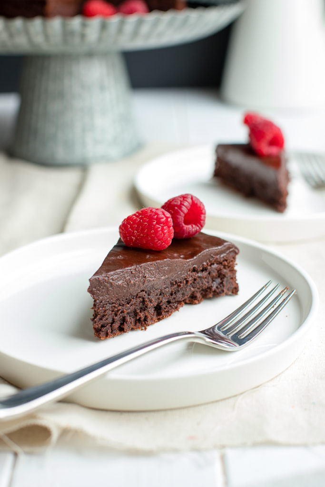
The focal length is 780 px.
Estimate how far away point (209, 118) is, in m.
0.743
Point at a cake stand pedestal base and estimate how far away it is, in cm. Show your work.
Location: (74, 110)
Edges: (16, 127), (129, 93)
Size in pixels = √((129 − 16)² + (127 − 93)²) = 118 px
True size ≈ 9.0 cm
Distance from the camera = focal length × true size ÷ size in pixels = 780 × 9.0 ÷ 118 = 59.5 cm
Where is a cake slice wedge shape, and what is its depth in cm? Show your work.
Location: (159, 282)
Edges: (93, 305), (238, 251)
Size in pixels = √((238 − 93)² + (305 − 251)²) = 155 px
True size ≈ 7.6 cm
Distance from the camera = focal length × true size ÷ size in pixels = 780 × 7.6 ÷ 155 = 38.2 cm
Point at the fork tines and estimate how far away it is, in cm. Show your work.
Location: (254, 316)
Edges: (226, 336), (295, 289)
Size in pixels = √((295 − 226)² + (336 − 289)²) = 83 px
True size ≈ 3.9 cm
Distance from the camera = focal length × true size ÷ size in pixels = 780 × 3.9 ÷ 83 = 36.7 cm
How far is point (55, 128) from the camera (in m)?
0.590
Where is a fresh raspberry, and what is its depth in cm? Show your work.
Location: (147, 229)
Edges: (119, 231), (172, 228)
Size in pixels = √((172 − 119)² + (231 − 228)²) = 53 px
True size ≈ 2.6 cm
Distance from the camera = focal length × true size ÷ size in pixels = 780 × 2.6 ÷ 53 = 38.3 cm
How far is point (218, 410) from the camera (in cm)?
32.9
